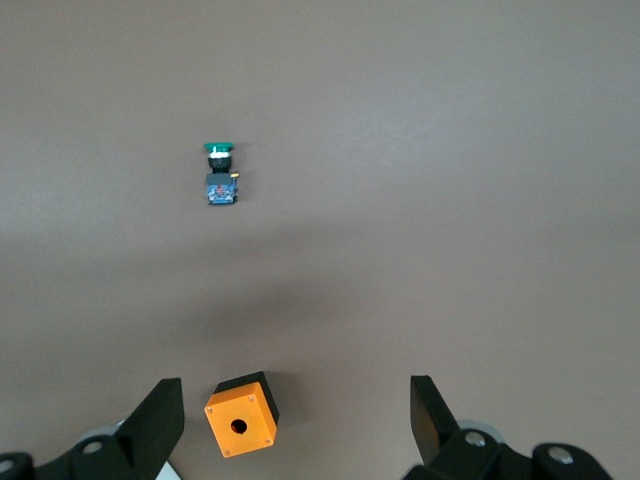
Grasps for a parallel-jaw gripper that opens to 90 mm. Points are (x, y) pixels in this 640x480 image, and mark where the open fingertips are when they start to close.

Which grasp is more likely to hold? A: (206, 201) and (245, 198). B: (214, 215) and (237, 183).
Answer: A

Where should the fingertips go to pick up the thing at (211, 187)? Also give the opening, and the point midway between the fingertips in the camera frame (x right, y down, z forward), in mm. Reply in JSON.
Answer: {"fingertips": [[204, 174], [248, 173]], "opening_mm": 59, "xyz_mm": [-126, -89, 506]}

